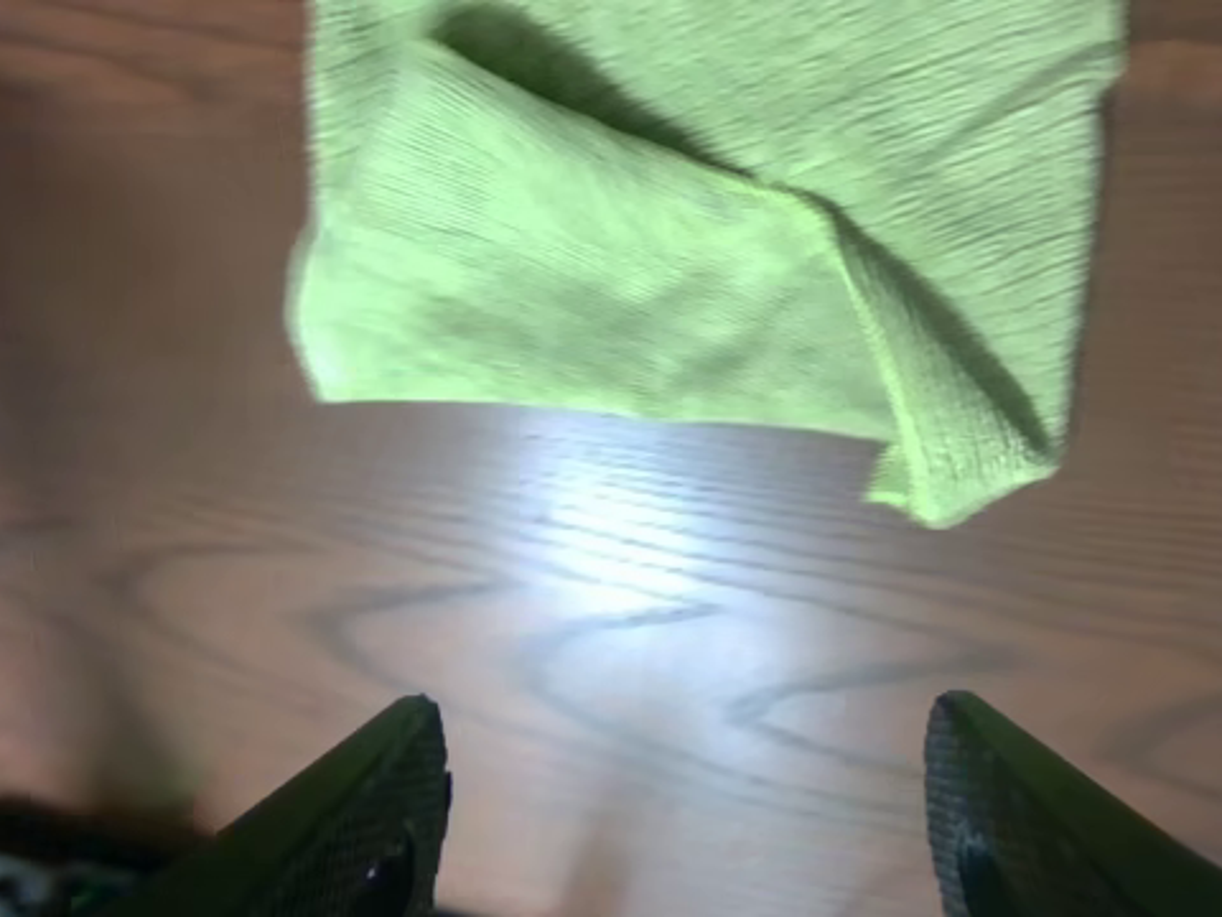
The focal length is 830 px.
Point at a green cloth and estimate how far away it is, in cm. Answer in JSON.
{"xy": [691, 207], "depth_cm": 24.6}
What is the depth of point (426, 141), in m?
0.264
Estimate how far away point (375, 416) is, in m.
0.325
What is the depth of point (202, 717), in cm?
41.2
